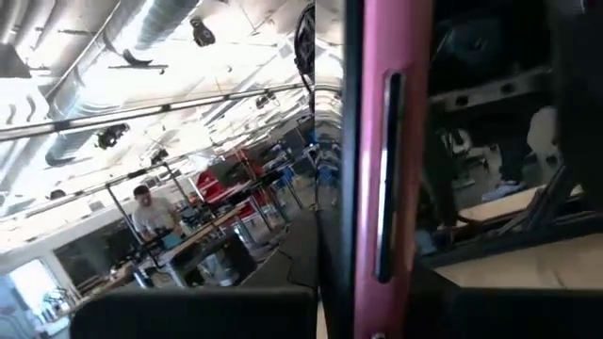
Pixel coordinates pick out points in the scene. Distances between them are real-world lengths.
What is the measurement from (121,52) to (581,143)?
389.4cm

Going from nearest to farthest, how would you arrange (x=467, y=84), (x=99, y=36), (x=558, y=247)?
(x=467, y=84)
(x=558, y=247)
(x=99, y=36)

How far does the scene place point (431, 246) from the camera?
47.3 cm

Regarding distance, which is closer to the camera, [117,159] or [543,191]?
[543,191]

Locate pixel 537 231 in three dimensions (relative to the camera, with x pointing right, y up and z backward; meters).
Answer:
(0.313, -0.079, -0.403)

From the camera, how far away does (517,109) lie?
6.15 inches

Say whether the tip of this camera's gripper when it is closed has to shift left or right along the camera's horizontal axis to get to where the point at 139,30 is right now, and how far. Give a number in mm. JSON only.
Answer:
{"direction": "left", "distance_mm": 1639}

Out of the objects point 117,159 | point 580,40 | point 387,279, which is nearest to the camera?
point 387,279

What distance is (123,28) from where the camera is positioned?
292.0 centimetres

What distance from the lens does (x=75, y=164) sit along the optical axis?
4502 millimetres

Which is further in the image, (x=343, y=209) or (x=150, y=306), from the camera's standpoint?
(x=343, y=209)

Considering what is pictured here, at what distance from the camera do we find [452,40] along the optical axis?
0.155 metres

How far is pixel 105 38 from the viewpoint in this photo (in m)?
3.010

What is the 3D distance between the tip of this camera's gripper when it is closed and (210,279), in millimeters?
4077

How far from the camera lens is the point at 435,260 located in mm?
462

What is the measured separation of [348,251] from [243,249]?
413.0 cm

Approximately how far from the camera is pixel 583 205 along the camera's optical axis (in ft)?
1.278

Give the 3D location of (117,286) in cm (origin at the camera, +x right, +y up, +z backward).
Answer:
(-241.4, -149.0, -391.8)

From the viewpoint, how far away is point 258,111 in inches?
205.55

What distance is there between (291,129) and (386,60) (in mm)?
5262

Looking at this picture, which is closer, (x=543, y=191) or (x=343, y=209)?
(x=343, y=209)

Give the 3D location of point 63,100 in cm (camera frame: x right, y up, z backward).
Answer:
(-266.4, 79.6, -335.1)

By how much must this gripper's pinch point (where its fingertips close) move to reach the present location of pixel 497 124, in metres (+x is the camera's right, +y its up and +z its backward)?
(0.097, 0.045, -0.058)

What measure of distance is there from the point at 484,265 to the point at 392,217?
45.8 cm

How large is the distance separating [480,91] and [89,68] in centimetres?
389.6

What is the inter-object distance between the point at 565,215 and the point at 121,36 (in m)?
3.645

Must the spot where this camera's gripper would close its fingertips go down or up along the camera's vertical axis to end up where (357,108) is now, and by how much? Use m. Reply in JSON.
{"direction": "up", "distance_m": 0.030}
